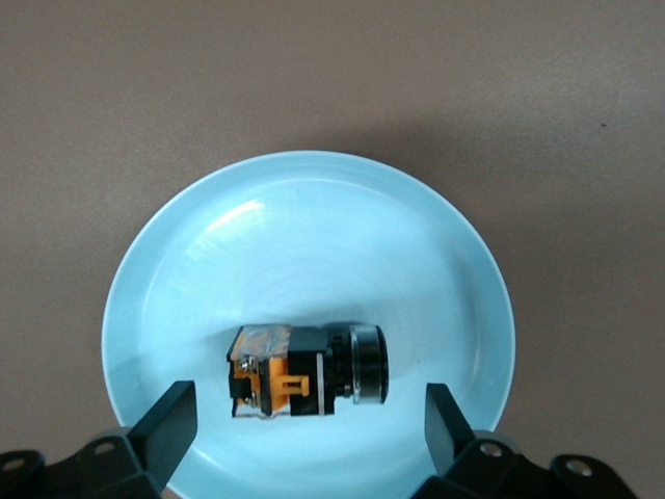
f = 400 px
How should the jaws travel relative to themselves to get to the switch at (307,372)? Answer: Left by 0.1 cm, up by 1.4 cm and forward by 0.1 cm
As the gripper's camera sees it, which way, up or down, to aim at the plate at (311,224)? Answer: Up
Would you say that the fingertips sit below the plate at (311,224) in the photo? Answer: Yes
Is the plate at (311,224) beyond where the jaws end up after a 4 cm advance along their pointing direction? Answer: No
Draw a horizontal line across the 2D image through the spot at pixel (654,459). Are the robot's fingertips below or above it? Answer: Above
